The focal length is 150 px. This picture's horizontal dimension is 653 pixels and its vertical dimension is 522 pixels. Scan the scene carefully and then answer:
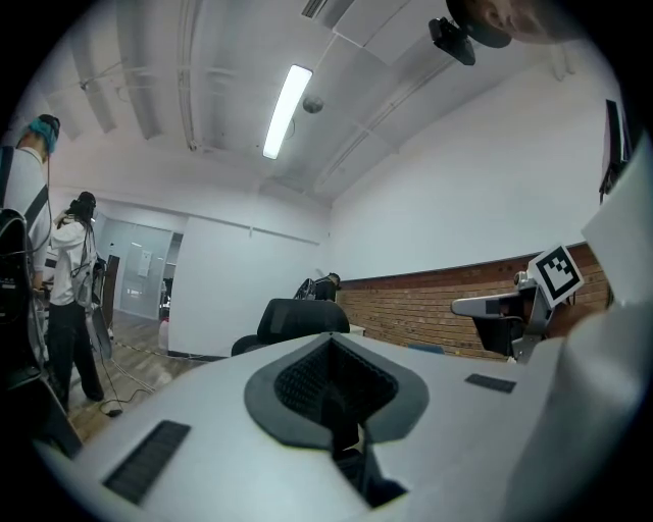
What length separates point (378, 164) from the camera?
1.999 meters

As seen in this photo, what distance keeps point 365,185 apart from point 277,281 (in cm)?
204.5

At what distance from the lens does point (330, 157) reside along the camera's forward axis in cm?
212.1

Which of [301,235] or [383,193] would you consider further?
[301,235]

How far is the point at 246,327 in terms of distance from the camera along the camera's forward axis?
6.590ft

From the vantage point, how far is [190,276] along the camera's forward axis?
1.747 m

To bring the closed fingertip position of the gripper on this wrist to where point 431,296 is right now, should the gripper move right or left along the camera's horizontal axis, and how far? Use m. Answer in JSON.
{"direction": "right", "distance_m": 0.980}

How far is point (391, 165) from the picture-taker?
5.796 ft

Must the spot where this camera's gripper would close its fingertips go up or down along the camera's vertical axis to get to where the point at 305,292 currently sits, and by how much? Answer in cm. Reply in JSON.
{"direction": "down", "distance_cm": 31.3}

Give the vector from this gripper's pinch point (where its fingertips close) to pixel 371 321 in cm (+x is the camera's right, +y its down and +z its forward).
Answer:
(56.9, 72.7, 173.9)

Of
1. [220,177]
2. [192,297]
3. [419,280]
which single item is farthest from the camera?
[220,177]

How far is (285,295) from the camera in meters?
2.381

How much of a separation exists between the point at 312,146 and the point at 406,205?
1584mm

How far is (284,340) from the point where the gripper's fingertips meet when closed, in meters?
0.501

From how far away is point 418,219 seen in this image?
138.4 cm

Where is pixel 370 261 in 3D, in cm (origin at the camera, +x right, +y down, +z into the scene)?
(55.8, 1.1, 190.2)

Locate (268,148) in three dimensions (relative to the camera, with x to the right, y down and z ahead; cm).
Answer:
(-70.9, -138.4, 158.5)

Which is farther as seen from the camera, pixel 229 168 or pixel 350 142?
pixel 229 168

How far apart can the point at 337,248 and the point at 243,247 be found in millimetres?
1515

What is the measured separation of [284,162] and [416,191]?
2.087m

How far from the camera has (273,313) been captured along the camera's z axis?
1.749 feet

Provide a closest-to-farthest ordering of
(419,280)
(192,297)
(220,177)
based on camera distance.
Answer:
(419,280), (192,297), (220,177)

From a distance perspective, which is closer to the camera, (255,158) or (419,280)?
(419,280)

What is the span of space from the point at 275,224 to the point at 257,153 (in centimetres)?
130.0

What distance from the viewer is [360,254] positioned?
82.10 inches

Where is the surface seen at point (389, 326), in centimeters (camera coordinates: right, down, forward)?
(71.4, 75.7, 161.2)

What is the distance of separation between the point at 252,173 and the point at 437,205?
2.819m
